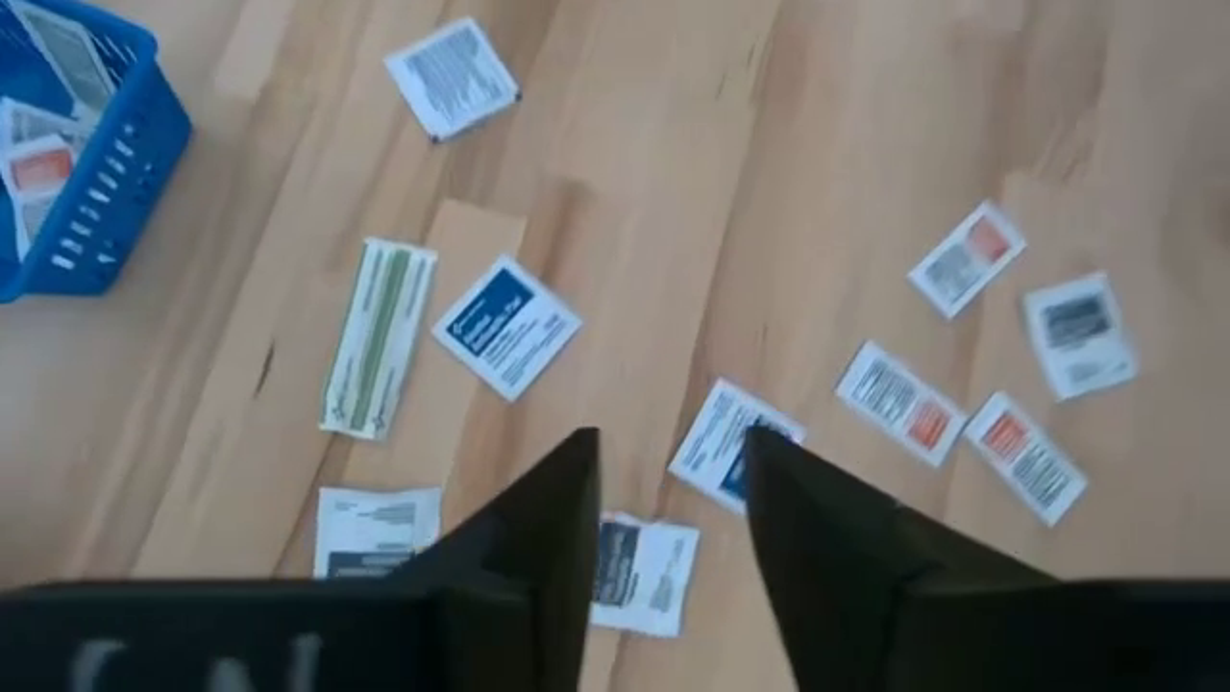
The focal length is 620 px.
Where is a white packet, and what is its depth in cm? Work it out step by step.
Location: (646, 550)
Endpoints: (631, 630), (650, 524)
Span in the image = √((650 - 631)² + (630 - 524)²) = 108 px
Actual span ≈ 4.6 cm
Distance from the camera = focal length · actual span / span in the image = 620 · 4.6 / 108 = 26.4 cm
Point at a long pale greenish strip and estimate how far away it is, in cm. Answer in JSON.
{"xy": [394, 281], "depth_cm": 28.4}
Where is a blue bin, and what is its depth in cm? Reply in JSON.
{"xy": [87, 239], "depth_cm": 23.9}
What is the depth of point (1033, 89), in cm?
33.7
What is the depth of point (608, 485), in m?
0.282
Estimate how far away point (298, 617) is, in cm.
3.3
